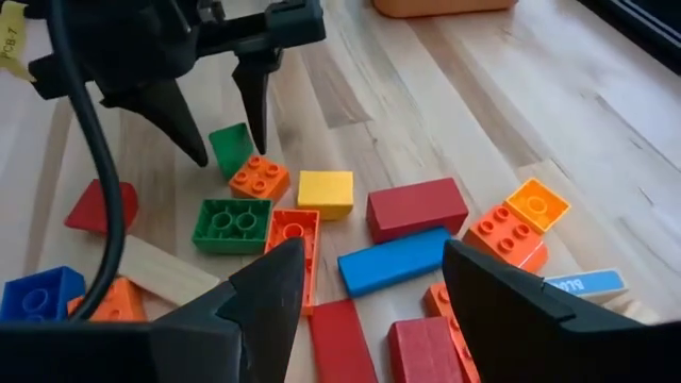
Q: Which gripper side, left or right, should face away from the small red block at 86,218 for a sideways push, as the camera sees it?
A: right
Q: If a finger tracing straight across the picture must touch the small red block at 86,218 before the blue block at 396,261, does it start from the left or right?
A: left
